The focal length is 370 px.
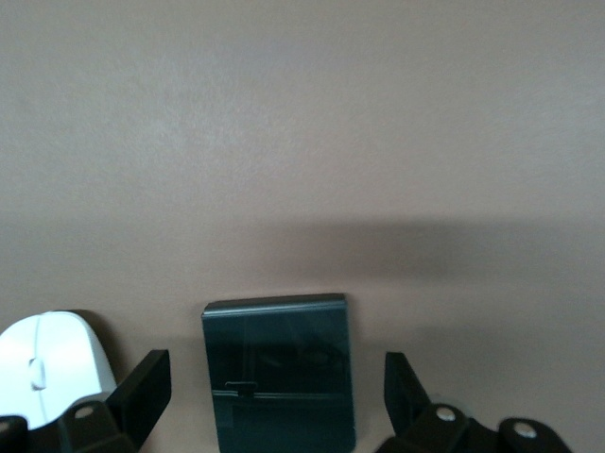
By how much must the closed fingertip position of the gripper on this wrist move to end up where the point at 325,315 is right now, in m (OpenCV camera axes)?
(0.021, -0.017, 0.012)

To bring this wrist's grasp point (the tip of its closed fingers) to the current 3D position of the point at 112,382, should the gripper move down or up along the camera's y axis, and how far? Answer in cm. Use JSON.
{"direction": "down", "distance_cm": 2.1}

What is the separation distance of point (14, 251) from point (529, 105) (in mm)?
275

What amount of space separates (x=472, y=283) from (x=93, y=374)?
196 millimetres

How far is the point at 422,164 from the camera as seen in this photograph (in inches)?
7.12

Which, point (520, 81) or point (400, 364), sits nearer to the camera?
point (400, 364)

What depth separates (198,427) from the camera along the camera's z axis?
7.89 inches

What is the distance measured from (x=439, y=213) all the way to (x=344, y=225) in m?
0.05

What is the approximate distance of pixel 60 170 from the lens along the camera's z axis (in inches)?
7.40

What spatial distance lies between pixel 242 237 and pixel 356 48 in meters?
0.11

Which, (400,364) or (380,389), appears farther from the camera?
(380,389)

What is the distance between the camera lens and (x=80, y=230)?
0.626 ft

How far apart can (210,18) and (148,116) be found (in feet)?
0.19

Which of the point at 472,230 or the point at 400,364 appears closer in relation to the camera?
the point at 400,364

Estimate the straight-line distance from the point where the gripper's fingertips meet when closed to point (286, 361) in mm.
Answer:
17

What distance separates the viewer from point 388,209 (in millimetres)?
184

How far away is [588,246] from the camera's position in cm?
18.3

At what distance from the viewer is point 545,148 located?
0.18m

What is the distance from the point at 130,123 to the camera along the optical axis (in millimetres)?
184

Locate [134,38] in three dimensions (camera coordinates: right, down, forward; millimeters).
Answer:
(-84, -94, 180)

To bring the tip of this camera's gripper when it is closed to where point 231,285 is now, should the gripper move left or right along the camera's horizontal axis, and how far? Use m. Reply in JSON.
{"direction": "left", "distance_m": 0.028}

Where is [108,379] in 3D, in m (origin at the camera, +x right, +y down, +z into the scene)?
(-0.102, 0.079, 0.188)

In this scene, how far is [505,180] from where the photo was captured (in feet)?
0.59

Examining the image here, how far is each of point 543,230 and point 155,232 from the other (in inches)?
7.77

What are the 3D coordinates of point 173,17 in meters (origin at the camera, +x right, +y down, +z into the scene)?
(-0.064, -0.103, 0.178)
